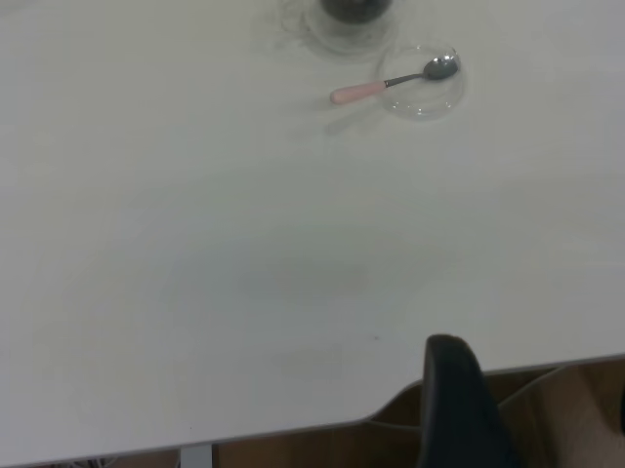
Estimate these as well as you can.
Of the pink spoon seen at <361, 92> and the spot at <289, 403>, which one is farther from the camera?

The pink spoon seen at <361, 92>

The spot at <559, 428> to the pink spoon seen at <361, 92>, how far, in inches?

46.1in

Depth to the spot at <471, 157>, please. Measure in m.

0.546m

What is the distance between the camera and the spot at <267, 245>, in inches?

20.2in

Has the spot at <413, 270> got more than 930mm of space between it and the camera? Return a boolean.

False

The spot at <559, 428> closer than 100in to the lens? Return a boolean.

True

